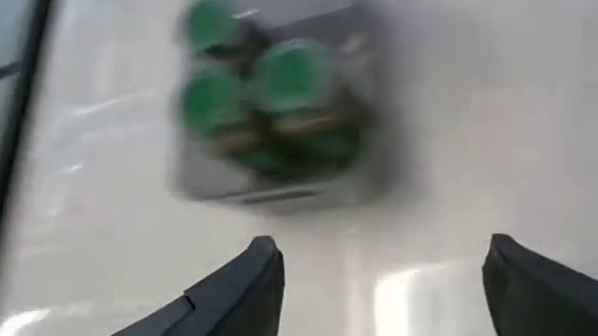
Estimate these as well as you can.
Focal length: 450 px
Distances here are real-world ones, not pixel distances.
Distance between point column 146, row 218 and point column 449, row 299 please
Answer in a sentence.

The segment joining point column 146, row 218 and point column 449, row 299 has a length of 0.273 metres.

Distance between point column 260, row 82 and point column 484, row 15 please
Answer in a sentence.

The segment joining point column 260, row 82 and point column 484, row 15 has a length of 0.194 metres.

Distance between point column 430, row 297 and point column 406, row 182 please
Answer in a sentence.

The segment joining point column 430, row 297 and point column 406, row 182 has a length of 0.083 metres.

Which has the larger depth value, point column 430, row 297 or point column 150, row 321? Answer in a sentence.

Of the pair point column 430, row 297 and point column 150, row 321, the one farther out is point column 430, row 297.

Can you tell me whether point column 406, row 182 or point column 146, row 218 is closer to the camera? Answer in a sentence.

Of point column 406, row 182 and point column 146, row 218, the one in front from the camera's view is point column 406, row 182.

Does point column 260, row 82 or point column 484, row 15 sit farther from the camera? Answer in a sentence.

Of point column 260, row 82 and point column 484, row 15, the more remote from the camera is point column 484, row 15.

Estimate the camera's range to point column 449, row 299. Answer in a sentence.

The z-distance from the camera to point column 449, row 299 is 0.284 metres.

